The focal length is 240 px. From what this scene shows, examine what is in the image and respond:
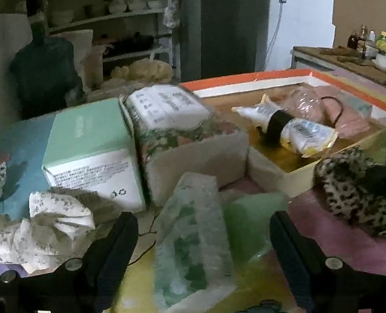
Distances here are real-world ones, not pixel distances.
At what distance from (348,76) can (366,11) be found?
1.140m

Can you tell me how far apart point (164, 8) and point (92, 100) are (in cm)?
126.2

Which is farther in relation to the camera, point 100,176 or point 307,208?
point 307,208

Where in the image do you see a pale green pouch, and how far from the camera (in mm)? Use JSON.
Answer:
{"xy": [252, 219], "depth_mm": 141}

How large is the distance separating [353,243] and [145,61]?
4.163 ft

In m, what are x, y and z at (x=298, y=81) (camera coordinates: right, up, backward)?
(0.208, 0.149, -0.433)

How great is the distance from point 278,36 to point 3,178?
229.9 cm

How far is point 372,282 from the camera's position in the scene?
6.0cm

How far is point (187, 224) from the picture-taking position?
0.121 m

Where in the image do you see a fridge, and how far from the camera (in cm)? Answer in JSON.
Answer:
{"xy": [224, 7], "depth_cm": 169.3}

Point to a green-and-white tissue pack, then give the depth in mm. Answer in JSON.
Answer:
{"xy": [193, 251], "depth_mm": 107}

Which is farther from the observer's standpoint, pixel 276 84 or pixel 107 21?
pixel 107 21

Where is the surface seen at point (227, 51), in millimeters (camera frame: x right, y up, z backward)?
(291, 915, -1956)

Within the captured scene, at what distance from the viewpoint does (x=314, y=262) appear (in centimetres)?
7.4

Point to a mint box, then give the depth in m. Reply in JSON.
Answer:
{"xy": [90, 149], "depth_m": 0.150}

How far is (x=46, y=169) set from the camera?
0.457ft

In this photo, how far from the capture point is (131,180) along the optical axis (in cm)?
16.8

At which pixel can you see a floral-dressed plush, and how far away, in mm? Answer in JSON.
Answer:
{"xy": [30, 232], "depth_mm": 101}

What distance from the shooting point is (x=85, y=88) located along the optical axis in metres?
1.218

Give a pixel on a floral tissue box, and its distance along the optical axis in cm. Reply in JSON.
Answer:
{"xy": [185, 133], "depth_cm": 17.7}

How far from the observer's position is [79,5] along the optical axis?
157.8 cm

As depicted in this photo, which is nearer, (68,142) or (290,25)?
(68,142)

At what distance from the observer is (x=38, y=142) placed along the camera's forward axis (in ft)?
0.948
